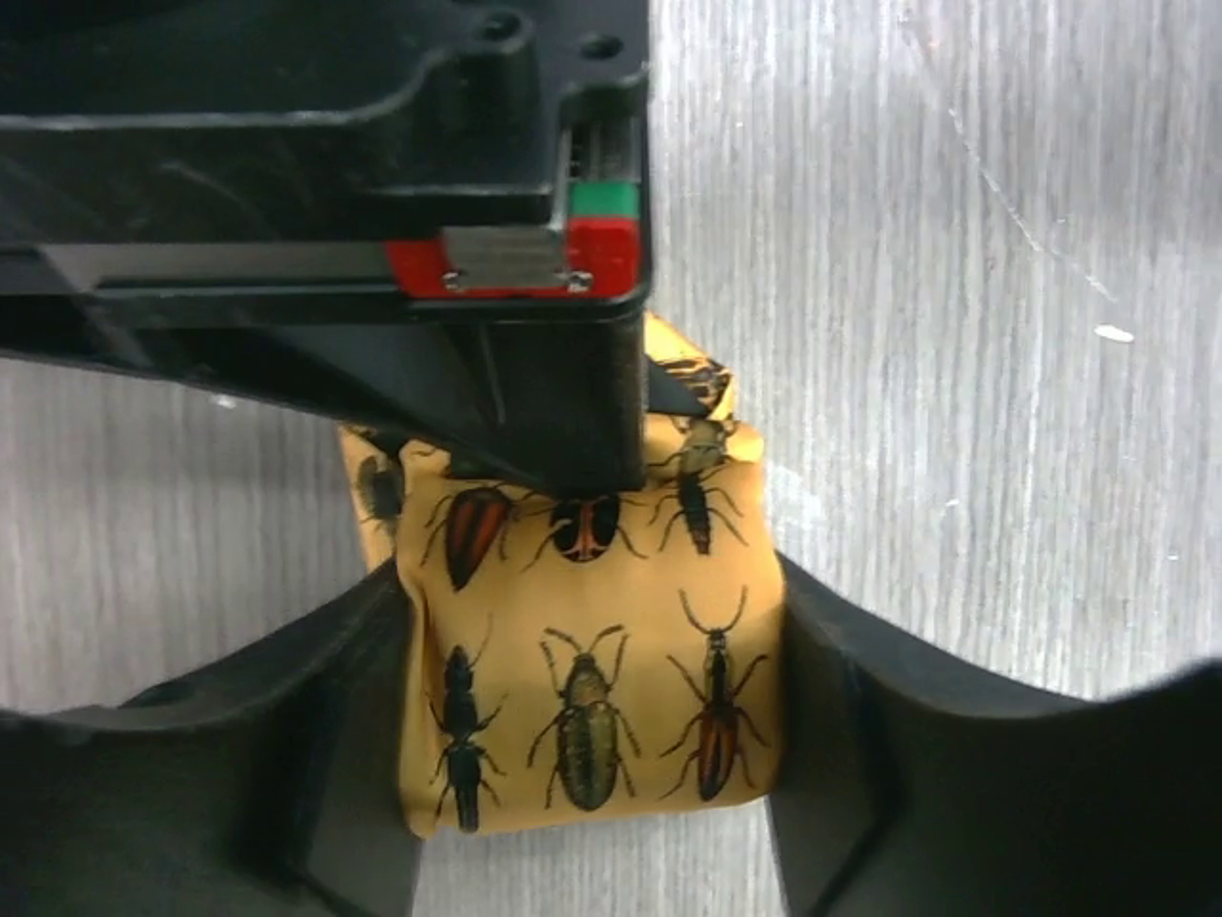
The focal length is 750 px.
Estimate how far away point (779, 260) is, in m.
0.160
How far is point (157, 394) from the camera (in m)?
0.147
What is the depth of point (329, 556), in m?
0.153
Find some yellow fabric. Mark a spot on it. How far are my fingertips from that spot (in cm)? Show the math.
Where the fingertips would meet: at (595, 554), depth ≈ 14.9 cm
Yellow fabric: at (631, 726), depth ≈ 10.8 cm
Ahead = object depth − fingertip depth = 10.8 − 14.9 = -4.1 cm
Right of the fingertips ≈ 0.6 cm
Down from the fingertips ≈ 2.0 cm
Straight-line distance = √(ahead² + right² + down²) = √((-4.1)² + 0.6² + 2.0²) = 4.6 cm
